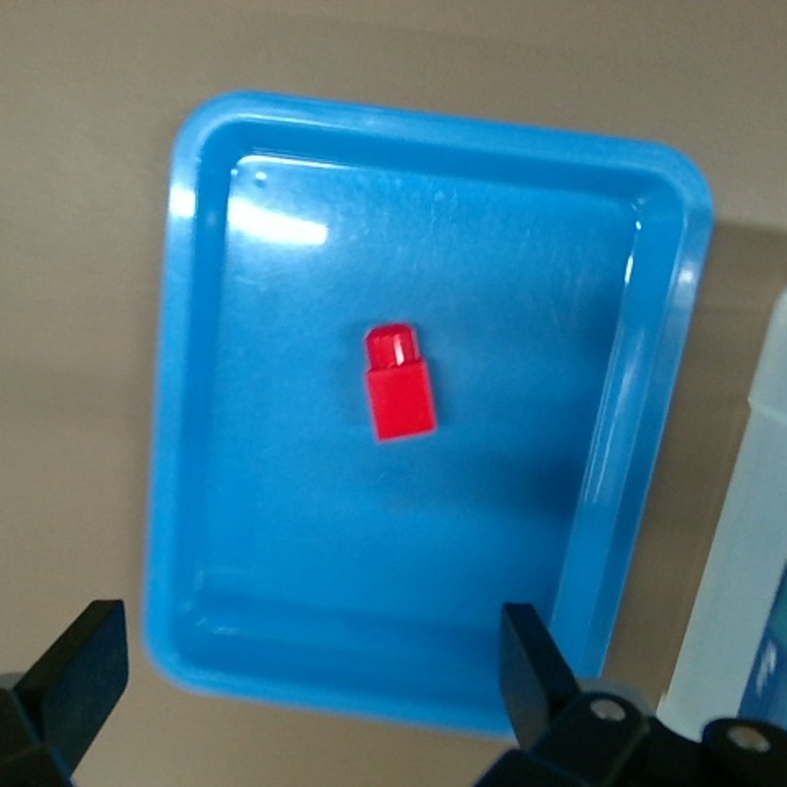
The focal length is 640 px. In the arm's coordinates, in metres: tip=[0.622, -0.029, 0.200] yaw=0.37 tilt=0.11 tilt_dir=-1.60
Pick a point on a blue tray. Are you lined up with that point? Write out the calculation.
Blue tray: at (335, 569)
Spot straight below the gripper: (349, 443)
Offset right in the picture ≈ -0.010 m
Offset up in the picture ≈ -0.080 m
Picture right, in the arm's axes = (cos(yaw), sin(yaw)) = (cos(0.37), sin(0.37)) = (0.932, 0.362)
Picture up, in the arm's axes = (-sin(yaw), cos(yaw)) = (-0.362, 0.932)
Move = offset right × picture right + offset up × picture up = -0.010 × (0.932, 0.362) + (-0.080) × (-0.362, 0.932) = (0.020, -0.078) m
Target = tip + move = (0.622, -0.029) + (0.020, -0.078) = (0.642, -0.107) m
Length of the move = √(0.020² + (-0.078)²) = 0.081 m
Lined up (within 0.02 m)? 0.081 ≥ 0.02, so no
